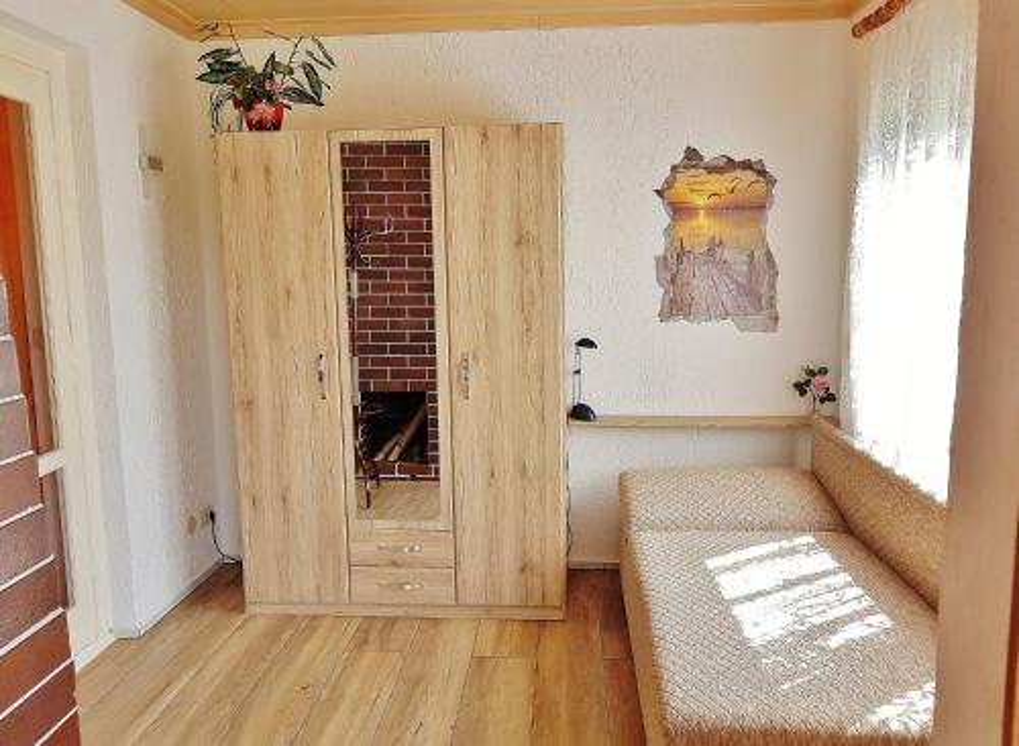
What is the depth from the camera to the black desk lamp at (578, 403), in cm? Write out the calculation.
Edge pixels: (583, 336), (582, 422)
Actual span across the view ≈ 37.3 cm
Span in pixels = sqrt((583 - 582)^2 + (422 - 336)^2) = 86 px
Focal length ≈ 770 px
Depth = focal length * actual span / span in pixels = 770 * 37.3 / 86 = 334.0 cm
